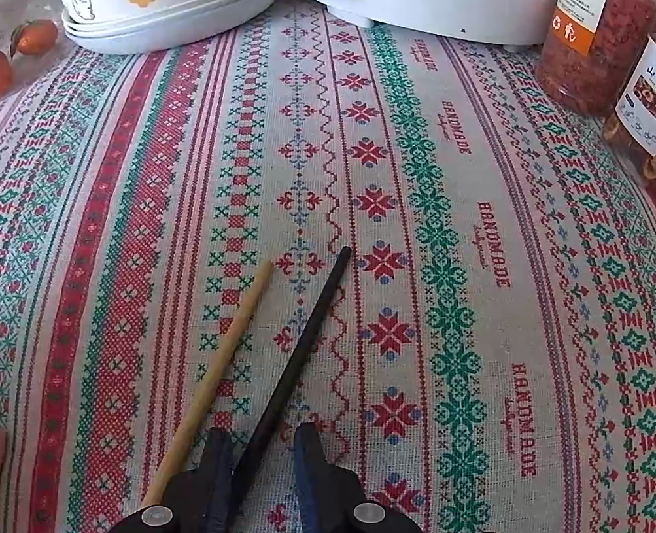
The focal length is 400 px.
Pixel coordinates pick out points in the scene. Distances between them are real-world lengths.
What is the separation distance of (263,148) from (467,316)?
0.371 ft

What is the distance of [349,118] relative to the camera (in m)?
0.19

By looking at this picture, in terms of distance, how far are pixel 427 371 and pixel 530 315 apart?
0.05 meters

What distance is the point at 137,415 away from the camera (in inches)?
4.66

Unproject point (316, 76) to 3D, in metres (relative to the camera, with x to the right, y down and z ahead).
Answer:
(-0.003, -0.108, 0.210)

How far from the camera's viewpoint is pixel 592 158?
0.19m

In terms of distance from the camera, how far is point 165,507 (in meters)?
0.07

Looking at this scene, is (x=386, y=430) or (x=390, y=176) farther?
(x=390, y=176)

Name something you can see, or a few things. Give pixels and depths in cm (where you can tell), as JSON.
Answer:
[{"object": "black chopstick", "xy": [297, 348], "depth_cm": 13.1}, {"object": "jars", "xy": [611, 41]}, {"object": "wooden chopstick", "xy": [222, 358], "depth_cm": 12.7}]

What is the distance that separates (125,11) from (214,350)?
0.690 feet

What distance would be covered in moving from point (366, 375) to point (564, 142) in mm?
178

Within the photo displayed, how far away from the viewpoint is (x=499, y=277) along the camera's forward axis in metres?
0.15

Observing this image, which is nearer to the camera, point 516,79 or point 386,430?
point 386,430

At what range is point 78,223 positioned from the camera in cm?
15.8

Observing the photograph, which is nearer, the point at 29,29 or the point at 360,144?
the point at 360,144

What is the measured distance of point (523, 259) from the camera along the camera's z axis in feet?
0.50

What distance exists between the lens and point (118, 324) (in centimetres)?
13.5

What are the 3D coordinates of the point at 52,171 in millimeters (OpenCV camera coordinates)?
(-144, -58, 177)
